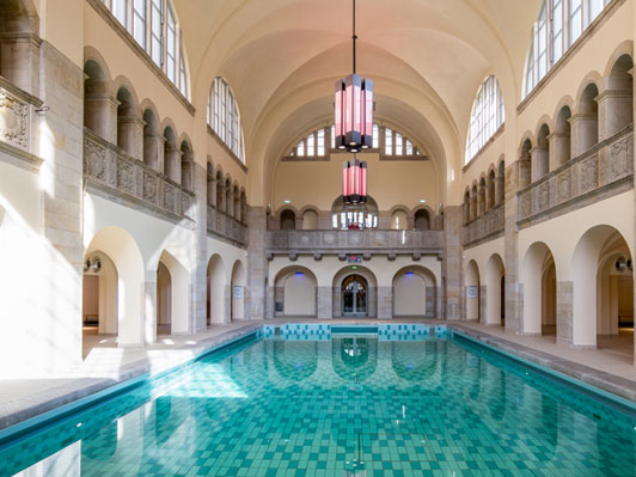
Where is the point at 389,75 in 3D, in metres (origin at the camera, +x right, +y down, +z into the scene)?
(3.23, -7.34, 24.92)

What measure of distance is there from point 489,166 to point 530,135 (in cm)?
484

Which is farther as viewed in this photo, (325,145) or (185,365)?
(325,145)

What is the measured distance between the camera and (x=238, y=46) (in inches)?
753

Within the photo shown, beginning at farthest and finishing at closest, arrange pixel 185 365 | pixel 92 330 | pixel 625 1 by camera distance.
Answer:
pixel 92 330
pixel 185 365
pixel 625 1

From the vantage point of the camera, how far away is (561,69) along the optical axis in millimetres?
13748

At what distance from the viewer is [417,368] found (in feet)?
41.7

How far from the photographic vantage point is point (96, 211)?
37.6ft

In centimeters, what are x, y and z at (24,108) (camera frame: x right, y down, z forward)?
(-475, -212, 936)

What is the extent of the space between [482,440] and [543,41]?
12.6m

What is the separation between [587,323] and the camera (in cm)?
1287

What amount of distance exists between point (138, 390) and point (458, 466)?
617 centimetres

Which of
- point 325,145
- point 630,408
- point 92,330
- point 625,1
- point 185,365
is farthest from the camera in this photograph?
point 325,145

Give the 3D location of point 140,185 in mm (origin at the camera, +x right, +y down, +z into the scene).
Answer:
(-4241, -1264, 13645)

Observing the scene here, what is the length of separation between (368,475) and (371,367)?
7.57 metres

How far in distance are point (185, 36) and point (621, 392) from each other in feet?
48.2

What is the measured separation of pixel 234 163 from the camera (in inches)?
947

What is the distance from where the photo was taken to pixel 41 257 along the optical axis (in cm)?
960

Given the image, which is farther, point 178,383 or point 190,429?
point 178,383

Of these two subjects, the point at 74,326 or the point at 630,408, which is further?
the point at 74,326

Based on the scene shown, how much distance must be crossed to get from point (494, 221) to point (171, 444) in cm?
1612

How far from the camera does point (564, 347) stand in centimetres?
1298

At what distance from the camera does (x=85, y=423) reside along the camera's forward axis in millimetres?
7625
